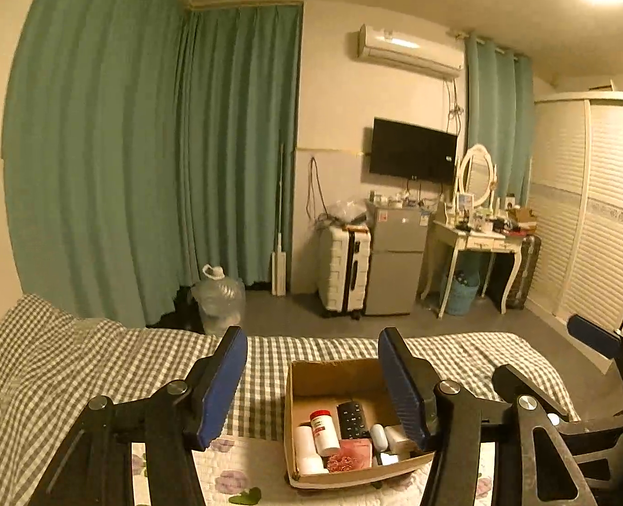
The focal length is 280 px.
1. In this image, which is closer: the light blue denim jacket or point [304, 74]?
light blue denim jacket not visible
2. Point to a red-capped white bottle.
[324, 433]
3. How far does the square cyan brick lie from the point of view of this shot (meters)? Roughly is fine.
not visible
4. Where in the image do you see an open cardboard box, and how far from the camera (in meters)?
[311, 380], 0.4 m
